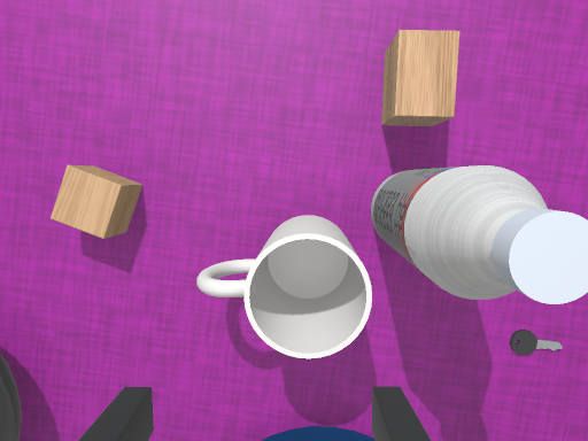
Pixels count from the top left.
Q: depth from camera for the block seen at (420, 78)
Roughly is fine. Say it as you would aloud.
A: Twenty-seven centimetres.
Q: Tell me the distance from the viewpoint to the mug seen at (300, 288). Roughly is fine. Say it as you would aloud.
A: Thirty-four centimetres.
Q: Tell me if the key seen at (531, 342) is farther away than the bottle seen at (478, 232).
A: Yes.
Q: distance from the key seen at (531, 342) to the block seen at (420, 78)? Roughly is fine. Say it as you would aloud.
A: Twenty-two centimetres.
Q: Distance of the spot at pixel (387, 202) from the lens? Roughly is fine. Say it as you would aloud.
A: Twenty-seven centimetres.
Q: whats closer to the camera the spot at pixel (40, 393) or the spot at pixel (334, 338)
A: The spot at pixel (334, 338).
